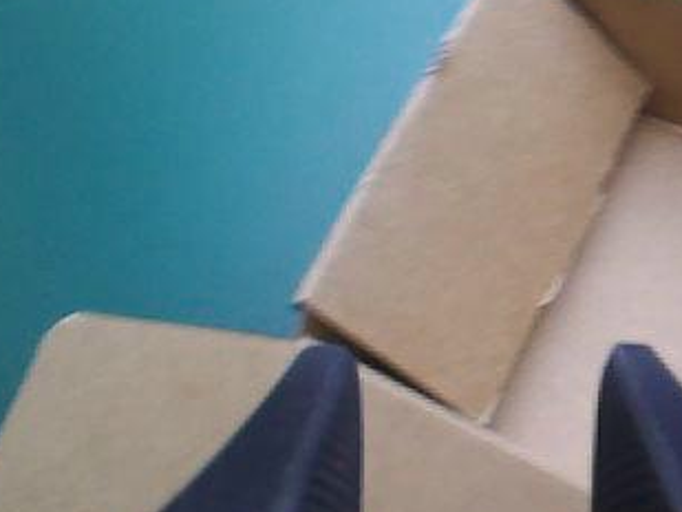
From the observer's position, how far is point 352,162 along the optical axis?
53.6cm

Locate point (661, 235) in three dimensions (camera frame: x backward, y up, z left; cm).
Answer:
(-48.9, 0.9, -14.6)

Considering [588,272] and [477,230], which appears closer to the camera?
[477,230]

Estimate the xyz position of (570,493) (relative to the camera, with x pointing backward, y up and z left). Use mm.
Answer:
(-303, -65, -63)

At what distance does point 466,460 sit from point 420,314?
0.360 ft

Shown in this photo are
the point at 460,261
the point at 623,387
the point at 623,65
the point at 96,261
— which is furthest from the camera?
the point at 96,261

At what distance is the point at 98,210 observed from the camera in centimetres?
55.6

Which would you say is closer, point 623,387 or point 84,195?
point 623,387

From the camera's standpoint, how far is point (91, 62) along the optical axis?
592mm

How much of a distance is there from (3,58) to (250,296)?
0.674 feet

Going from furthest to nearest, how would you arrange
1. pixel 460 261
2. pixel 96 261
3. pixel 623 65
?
pixel 96 261 → pixel 623 65 → pixel 460 261

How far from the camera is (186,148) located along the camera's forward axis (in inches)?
22.02

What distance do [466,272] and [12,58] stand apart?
0.998 ft

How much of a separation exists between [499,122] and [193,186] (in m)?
0.18

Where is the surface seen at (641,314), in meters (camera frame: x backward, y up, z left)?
(-0.477, -0.026, -0.132)

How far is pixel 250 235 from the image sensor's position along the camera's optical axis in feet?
1.75

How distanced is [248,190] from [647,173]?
0.636 ft

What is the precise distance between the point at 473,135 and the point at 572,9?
8.1 centimetres

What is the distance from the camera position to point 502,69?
0.43m

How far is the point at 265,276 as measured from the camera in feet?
1.72

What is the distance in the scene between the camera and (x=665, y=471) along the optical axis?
0.09 m

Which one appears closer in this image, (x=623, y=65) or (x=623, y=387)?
(x=623, y=387)

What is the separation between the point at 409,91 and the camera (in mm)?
544
